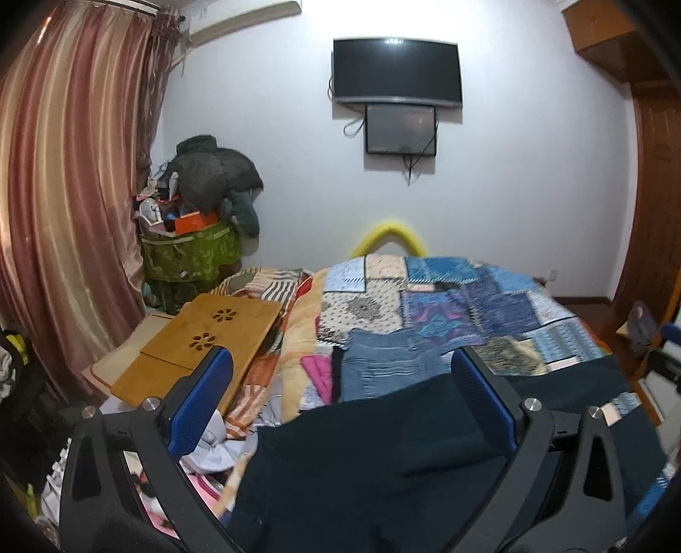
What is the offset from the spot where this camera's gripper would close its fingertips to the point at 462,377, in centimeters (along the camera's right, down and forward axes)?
(5.2, 0.9, -3.3)

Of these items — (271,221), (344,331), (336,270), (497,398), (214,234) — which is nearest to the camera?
(497,398)

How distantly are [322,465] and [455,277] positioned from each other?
69.1 centimetres

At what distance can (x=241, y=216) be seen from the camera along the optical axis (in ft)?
4.905

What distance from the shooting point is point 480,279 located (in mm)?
768

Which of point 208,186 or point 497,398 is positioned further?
point 208,186

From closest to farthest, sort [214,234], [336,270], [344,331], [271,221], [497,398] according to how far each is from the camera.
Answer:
1. [497,398]
2. [344,331]
3. [336,270]
4. [214,234]
5. [271,221]

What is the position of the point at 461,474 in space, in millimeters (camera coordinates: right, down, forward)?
(141, 236, 218)

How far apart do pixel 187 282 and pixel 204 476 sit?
1312 mm

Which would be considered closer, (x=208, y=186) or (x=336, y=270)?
(x=336, y=270)

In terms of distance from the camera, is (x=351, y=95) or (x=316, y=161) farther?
(x=316, y=161)

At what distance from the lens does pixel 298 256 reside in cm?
171.4

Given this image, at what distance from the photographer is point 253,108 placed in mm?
1347

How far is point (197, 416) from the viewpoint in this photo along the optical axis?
7.3cm

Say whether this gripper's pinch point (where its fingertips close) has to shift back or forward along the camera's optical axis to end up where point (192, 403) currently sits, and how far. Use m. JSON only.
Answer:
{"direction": "back", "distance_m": 0.060}

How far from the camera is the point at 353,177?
4.803 ft

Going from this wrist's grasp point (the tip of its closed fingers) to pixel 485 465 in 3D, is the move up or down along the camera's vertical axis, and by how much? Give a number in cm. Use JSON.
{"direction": "down", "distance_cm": 20.0}

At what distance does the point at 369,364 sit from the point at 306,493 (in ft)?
0.920

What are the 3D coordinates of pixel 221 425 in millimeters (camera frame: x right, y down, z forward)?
(-227, 285, 401)

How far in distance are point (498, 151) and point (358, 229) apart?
3.359 ft

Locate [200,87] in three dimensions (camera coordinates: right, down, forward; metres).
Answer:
(-0.998, -1.322, 1.295)

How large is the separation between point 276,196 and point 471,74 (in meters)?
1.468

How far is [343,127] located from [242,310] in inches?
45.91

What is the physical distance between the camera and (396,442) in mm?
291

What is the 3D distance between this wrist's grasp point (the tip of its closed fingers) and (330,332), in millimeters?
497

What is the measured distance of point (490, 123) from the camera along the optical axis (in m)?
1.193

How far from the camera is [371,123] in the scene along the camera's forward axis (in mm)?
1254
